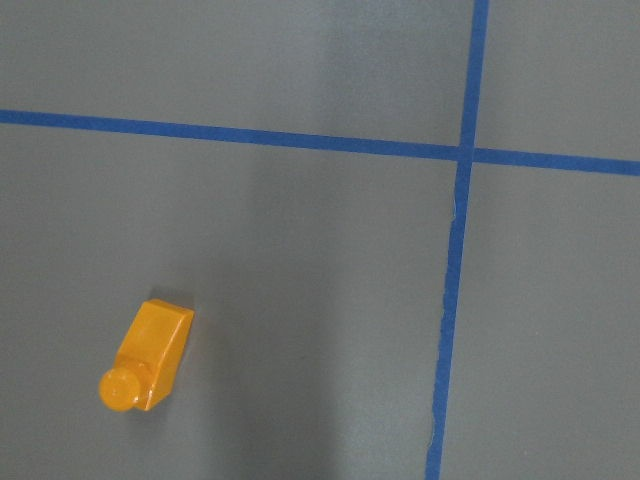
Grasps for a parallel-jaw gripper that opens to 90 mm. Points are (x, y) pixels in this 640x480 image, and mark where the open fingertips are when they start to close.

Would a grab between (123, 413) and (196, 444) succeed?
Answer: No

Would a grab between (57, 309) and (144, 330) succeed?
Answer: No

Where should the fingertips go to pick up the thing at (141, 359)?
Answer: [[110, 339], [184, 364]]

